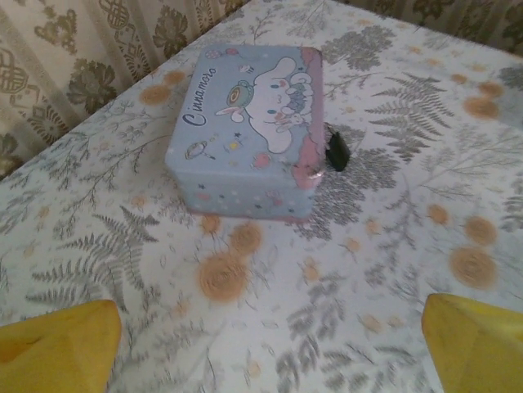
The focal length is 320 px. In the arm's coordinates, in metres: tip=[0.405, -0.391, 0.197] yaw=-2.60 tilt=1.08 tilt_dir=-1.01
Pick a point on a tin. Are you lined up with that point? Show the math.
Tin: pixel (246, 139)
Where the gripper would land if lowered vertically: (279, 382)
Gap right in the image ≈ -0.020 m
Gap up in the image ≈ 0.170 m
Image right, in the arm's axes = (cos(yaw), sin(yaw)) = (cos(-2.60), sin(-2.60)) = (-0.857, -0.516)
Image up, in the arm's axes = (-sin(yaw), cos(yaw)) = (0.516, -0.857)
Move = gap right × image right + gap up × image up = -0.020 × (-0.857, -0.516) + 0.170 × (0.516, -0.857) = (0.105, -0.135) m
New position = tip + move = (0.405, -0.391) + (0.105, -0.135) = (0.510, -0.526) m
Length of the move = √(0.105² + (-0.135)²) = 0.171 m
Lined up (within 0.02 m)? 0.171 ≥ 0.02, so no
